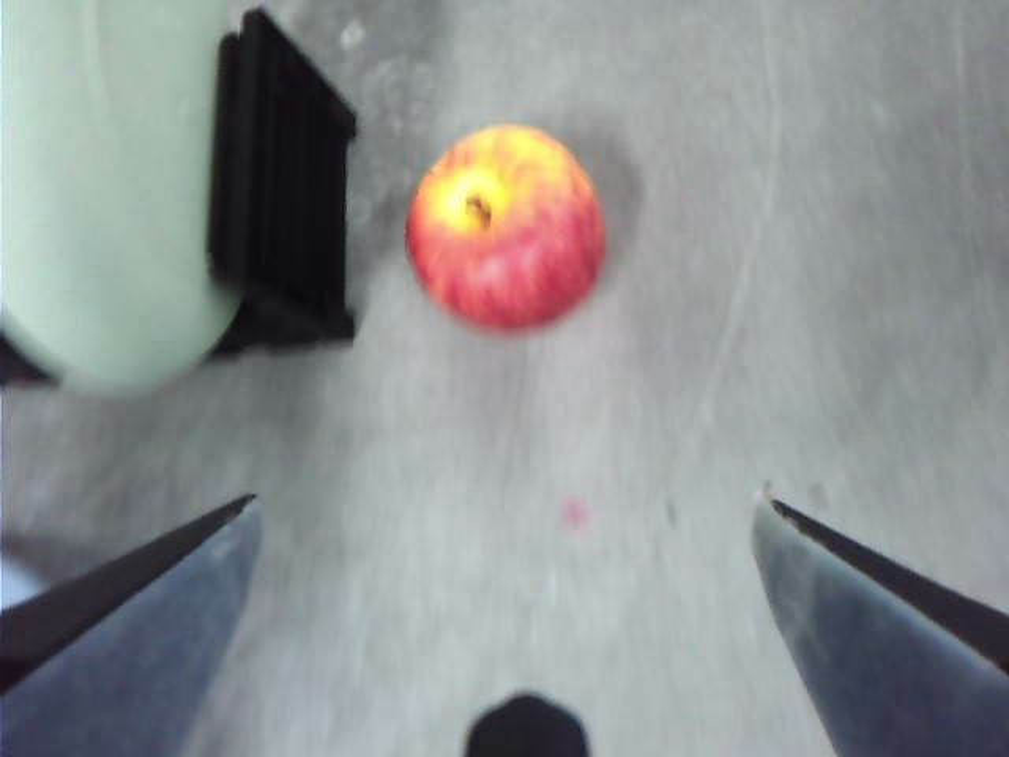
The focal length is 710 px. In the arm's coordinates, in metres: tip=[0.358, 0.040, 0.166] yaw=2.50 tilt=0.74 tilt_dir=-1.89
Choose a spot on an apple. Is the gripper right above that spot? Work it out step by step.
Apple: at (506, 226)
Where the gripper would land: (622, 565)
Error right in the picture ~ -0.027 m
Error up in the picture ~ 0.112 m
Picture right, in the arm's axes = (cos(yaw), sin(yaw)) = (cos(2.50), sin(2.50)) = (-0.801, 0.598)
Picture up, in the arm's axes = (-sin(yaw), cos(yaw)) = (-0.598, -0.801)
Move = error right * picture right + error up * picture up = -0.027 * (-0.801, 0.598) + 0.112 * (-0.598, -0.801) = (-0.045, -0.106) m
Goal = tip + move = (0.358, 0.040) + (-0.045, -0.106) = (0.313, -0.066) m
Distance to move = sqrt((-0.045)**2 + (-0.106)**2) = 0.115 m
Lined up (within 0.02 m)? 0.115 >= 0.02, so no
